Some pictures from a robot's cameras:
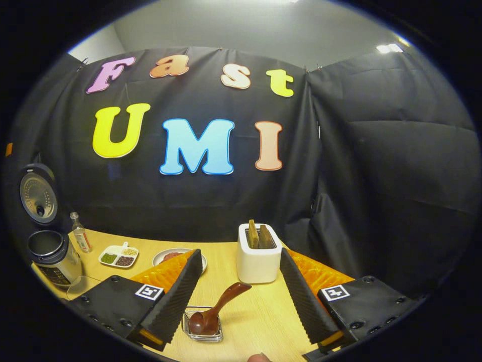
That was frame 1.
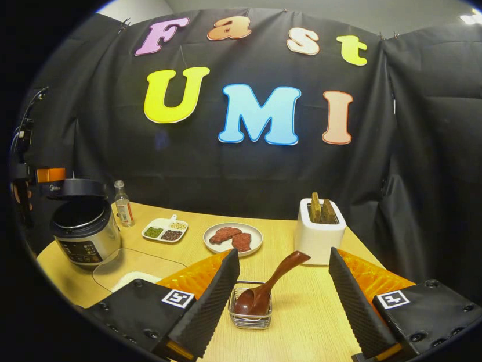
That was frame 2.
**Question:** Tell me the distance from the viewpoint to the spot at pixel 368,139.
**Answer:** 74.2 centimeters

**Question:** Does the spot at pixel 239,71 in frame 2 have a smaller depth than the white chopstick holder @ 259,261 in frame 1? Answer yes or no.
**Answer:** no

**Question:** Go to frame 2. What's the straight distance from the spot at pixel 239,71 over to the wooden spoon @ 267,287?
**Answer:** 90.9 centimeters

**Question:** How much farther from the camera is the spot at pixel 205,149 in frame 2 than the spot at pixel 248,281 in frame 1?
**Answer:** 42.1 centimeters

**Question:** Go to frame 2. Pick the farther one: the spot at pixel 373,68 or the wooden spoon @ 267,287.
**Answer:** the spot at pixel 373,68

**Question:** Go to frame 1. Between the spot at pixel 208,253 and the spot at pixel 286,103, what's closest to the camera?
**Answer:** the spot at pixel 208,253

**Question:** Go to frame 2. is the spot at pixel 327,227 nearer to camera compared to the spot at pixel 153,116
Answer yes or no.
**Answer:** yes

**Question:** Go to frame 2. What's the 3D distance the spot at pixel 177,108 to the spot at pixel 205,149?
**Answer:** 26.7 centimeters

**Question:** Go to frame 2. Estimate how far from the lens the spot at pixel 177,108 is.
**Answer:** 78.0 centimeters

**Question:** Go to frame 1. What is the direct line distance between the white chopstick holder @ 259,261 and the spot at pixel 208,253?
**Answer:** 28.3 centimeters

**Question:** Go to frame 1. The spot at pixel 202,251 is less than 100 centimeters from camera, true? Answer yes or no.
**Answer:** yes

